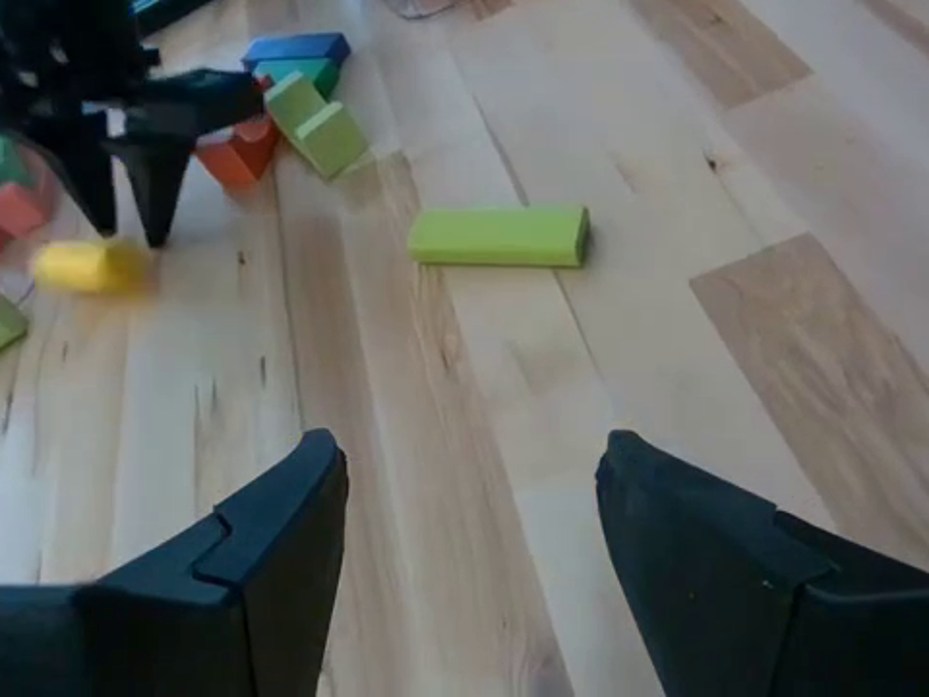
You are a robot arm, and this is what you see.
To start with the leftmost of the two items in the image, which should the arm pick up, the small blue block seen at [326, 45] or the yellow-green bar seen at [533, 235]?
The small blue block.
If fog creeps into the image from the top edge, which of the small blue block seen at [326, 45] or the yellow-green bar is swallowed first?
The small blue block.
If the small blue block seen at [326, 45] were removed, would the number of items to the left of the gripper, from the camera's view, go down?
Yes.
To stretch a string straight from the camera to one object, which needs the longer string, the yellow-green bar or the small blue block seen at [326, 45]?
The small blue block.
